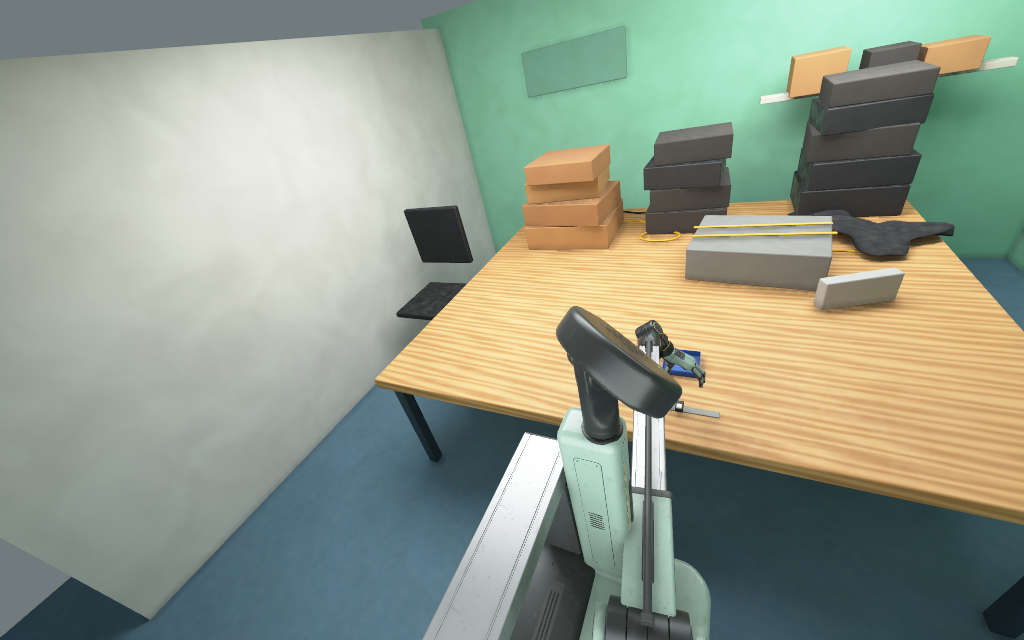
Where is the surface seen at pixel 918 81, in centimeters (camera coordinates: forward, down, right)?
(194.7, -120.7, 205.7)

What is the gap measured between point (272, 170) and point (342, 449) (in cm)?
186.3

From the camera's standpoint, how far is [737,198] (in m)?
3.361

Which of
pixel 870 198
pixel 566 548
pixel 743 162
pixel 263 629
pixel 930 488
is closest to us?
pixel 566 548

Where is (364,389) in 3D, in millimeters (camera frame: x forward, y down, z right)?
(3111, 562, -1193)

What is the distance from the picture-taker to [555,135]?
3689mm

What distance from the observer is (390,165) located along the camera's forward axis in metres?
3.175

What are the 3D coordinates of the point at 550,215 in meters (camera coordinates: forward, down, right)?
(2.736, -0.743, 0.274)

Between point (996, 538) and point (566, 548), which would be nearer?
point (566, 548)

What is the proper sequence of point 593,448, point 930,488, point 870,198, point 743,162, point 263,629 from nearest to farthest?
1. point 593,448
2. point 930,488
3. point 263,629
4. point 870,198
5. point 743,162

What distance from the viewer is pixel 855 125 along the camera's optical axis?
212.6 centimetres

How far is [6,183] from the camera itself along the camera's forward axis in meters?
1.475

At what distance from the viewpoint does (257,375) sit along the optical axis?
2358 mm

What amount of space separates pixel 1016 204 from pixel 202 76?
5181 mm

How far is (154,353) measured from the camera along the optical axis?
6.264 ft

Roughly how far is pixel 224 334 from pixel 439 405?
1.388 m

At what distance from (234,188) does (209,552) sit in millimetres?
2075

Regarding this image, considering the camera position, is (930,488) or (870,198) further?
(870,198)

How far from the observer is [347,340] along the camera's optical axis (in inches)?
115.26

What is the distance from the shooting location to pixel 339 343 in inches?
112.83

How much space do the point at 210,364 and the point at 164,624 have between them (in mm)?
1306

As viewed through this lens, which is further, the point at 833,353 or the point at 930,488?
the point at 833,353

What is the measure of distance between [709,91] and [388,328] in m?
3.215
